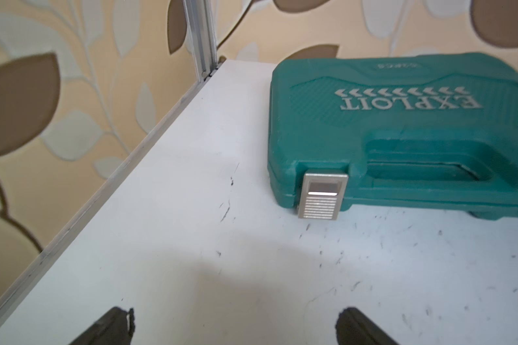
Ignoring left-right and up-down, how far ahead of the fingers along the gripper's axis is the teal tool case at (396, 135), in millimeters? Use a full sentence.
Measured along the approach axis, the fingertips are short of the teal tool case at (396, 135) by 119 millimeters.
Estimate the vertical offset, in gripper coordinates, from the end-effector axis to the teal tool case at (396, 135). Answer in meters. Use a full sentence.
For the arm to point straight at the teal tool case at (396, 135), its up/down shift in the gripper frame is 0.048 meters up.
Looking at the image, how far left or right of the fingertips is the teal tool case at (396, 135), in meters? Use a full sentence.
The sideways correction needed to align the end effector with the teal tool case at (396, 135) is 0.134 meters to the right.
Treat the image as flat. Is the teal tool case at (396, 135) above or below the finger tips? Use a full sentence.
In the image, the teal tool case at (396, 135) is above the finger tips.
